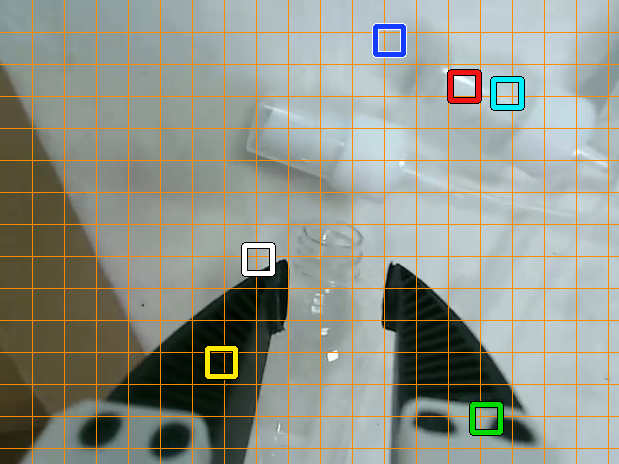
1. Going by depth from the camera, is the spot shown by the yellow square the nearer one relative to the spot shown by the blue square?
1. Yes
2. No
1
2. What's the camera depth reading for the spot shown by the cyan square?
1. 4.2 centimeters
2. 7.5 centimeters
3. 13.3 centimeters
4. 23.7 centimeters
3
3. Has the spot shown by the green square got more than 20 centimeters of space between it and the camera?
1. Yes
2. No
2
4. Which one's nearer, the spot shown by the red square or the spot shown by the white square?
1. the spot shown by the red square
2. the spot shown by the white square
1
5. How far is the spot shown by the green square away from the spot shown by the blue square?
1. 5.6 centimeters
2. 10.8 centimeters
2
